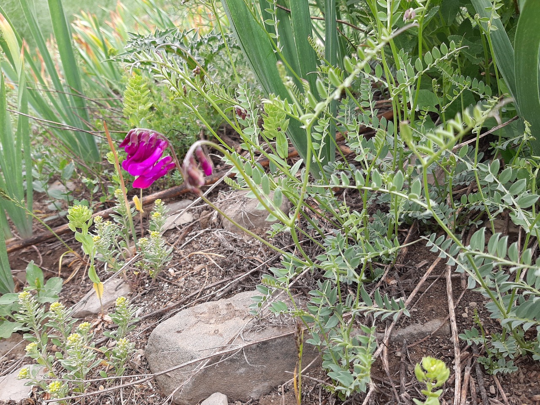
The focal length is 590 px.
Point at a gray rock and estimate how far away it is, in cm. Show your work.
Pixel: (246, 211)
Edges: (220, 207), (287, 212)
Size in pixels = √((287 − 220)² + (212 − 207)²) = 67 px
Actual size ≈ 8.5 cm
Depth = focal length × actual size / size in pixels = 590 × 8.5 / 67 = 74.9 cm
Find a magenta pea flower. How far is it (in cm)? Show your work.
Pixel: (146, 156)
Edges: (140, 128), (152, 184)
Size in pixels = √((152 − 140)² + (184 − 128)²) = 57 px
Actual size ≈ 5.1 cm
Depth = focal length × actual size / size in pixels = 590 × 5.1 / 57 = 52.8 cm
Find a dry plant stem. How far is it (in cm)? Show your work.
Pixel: (154, 197)
Edges: (6, 246), (392, 113)
Size in pixels = √((392 − 6)² + (246 − 113)²) = 408 px
Actual size ≈ 56.7 cm
Depth = focal length × actual size / size in pixels = 590 × 56.7 / 408 = 82.0 cm
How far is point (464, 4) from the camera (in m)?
0.645
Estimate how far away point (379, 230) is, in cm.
58.5
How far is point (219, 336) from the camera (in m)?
0.584
